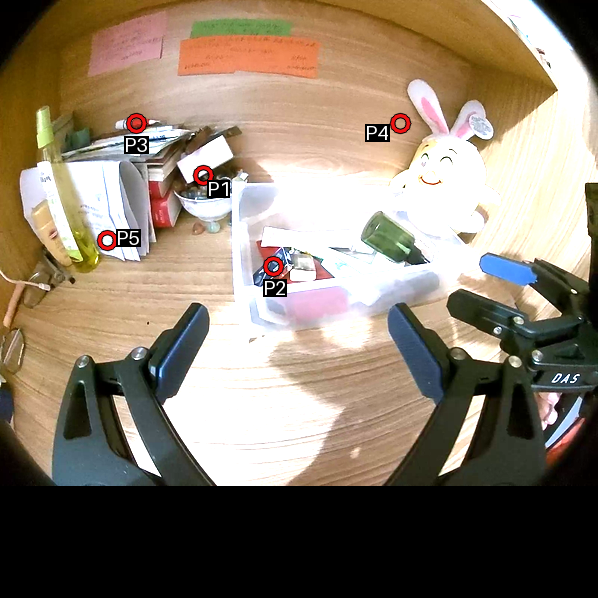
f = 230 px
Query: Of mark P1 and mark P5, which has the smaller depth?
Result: mark P5
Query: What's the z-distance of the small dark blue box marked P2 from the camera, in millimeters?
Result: 222
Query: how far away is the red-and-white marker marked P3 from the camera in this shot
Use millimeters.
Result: 252
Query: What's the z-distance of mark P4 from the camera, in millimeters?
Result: 352
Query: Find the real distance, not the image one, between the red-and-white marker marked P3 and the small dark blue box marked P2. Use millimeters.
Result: 307
